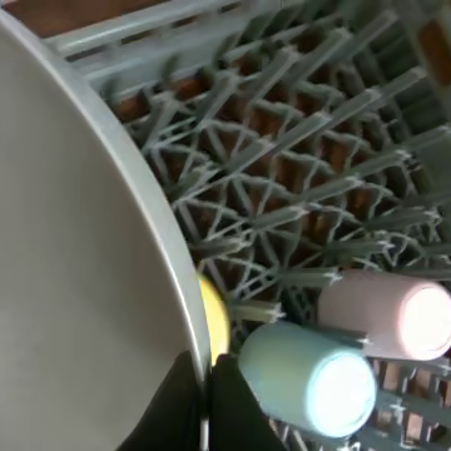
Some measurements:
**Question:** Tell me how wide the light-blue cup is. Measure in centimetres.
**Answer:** Looks like 6.2 cm.

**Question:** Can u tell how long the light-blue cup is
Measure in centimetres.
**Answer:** close to 10.2 cm

